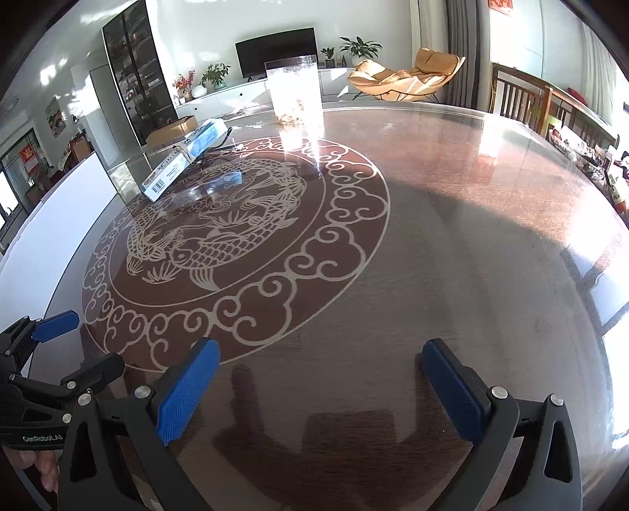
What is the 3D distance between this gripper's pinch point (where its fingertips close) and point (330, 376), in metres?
0.023

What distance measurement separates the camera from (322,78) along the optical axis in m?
2.003

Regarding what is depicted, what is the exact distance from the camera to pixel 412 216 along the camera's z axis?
178 mm

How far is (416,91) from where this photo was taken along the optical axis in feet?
4.191

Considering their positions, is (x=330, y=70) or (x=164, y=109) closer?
(x=330, y=70)

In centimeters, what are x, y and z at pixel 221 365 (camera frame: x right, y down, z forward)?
(-5.5, 5.4, 12.3)

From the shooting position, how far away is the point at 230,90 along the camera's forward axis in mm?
2082

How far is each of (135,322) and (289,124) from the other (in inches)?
14.42

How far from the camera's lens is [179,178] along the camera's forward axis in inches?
11.31

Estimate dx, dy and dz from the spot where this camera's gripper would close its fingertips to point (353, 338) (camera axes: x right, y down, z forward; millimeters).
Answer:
(18, 0, -4)

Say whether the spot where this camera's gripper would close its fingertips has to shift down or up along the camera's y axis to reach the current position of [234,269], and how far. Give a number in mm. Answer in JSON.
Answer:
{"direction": "up", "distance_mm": 37}

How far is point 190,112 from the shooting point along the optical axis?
7.370ft

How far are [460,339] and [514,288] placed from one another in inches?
2.45

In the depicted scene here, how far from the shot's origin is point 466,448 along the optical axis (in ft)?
0.255

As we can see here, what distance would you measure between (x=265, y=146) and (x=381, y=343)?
301mm

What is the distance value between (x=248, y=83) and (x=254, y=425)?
9.791 ft

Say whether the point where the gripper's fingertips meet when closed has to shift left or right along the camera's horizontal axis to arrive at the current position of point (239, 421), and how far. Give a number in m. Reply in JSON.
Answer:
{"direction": "left", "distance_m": 0.042}

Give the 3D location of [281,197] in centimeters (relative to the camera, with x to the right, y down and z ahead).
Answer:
(-3.4, -6.6, 21.3)

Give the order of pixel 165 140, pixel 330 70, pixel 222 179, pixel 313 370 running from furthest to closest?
pixel 165 140, pixel 330 70, pixel 222 179, pixel 313 370

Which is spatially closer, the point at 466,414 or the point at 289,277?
the point at 466,414

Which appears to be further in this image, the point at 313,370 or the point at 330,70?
the point at 330,70

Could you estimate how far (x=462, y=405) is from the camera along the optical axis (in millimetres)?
65

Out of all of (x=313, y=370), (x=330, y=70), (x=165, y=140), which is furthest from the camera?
(x=165, y=140)

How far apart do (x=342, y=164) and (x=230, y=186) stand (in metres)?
0.124

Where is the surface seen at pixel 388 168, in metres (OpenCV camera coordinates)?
(0.072, -0.105, 0.227)

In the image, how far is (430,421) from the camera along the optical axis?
9.2cm
